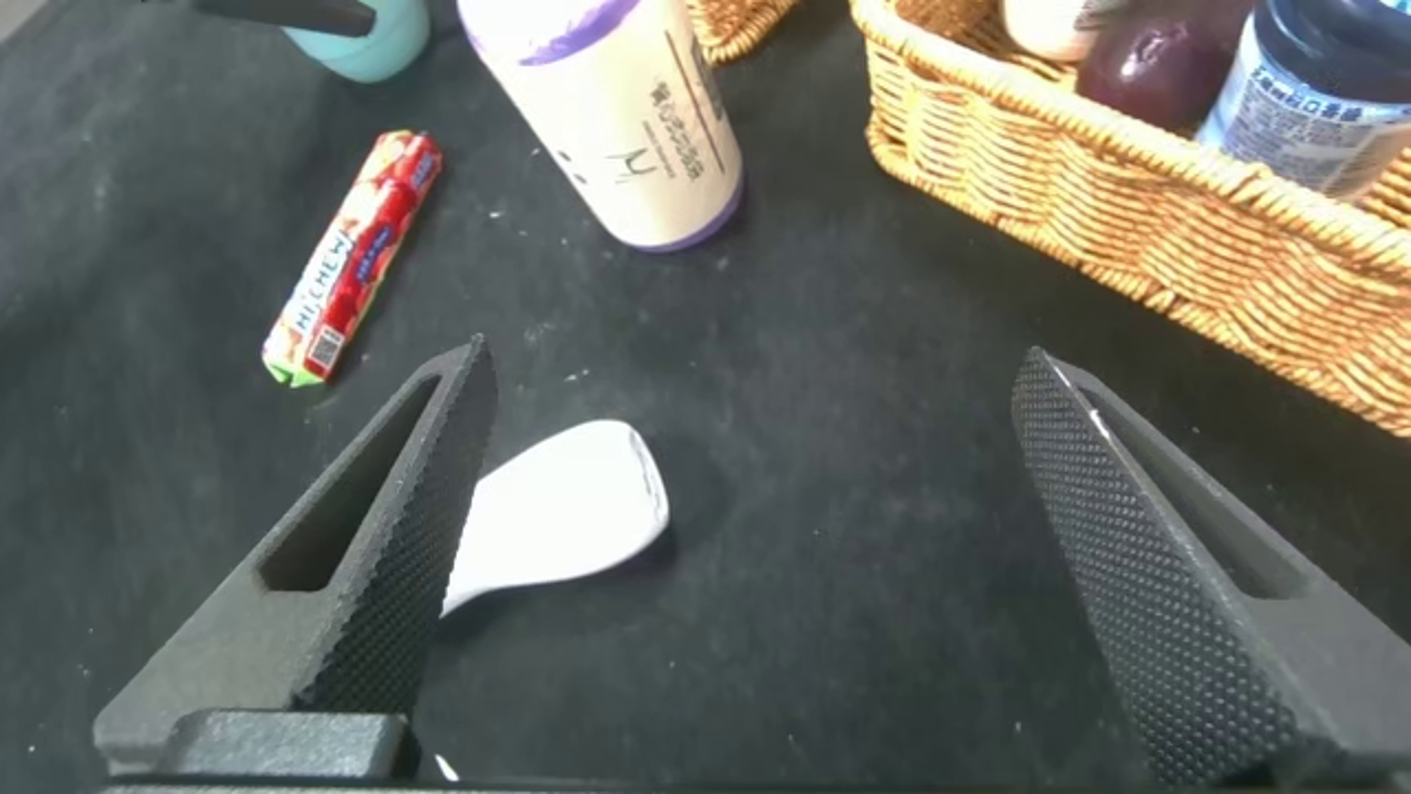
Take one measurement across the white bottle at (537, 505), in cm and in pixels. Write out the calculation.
Real size ≈ 4.7 cm
Edges: (520, 453), (563, 580)
Apparent size = √((563 - 520)² + (580 - 453)²) = 134 px
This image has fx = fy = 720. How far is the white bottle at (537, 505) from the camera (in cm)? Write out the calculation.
Distance from the camera = focal length · real size / apparent size = 720 · 4.7 / 134 = 25.3 cm
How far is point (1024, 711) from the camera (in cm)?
19.8
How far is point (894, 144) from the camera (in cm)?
27.2
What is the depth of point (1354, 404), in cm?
19.9
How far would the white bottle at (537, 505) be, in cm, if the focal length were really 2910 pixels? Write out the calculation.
Distance from the camera = focal length · real size / apparent size = 2910 · 4.7 / 134 = 102.1 cm
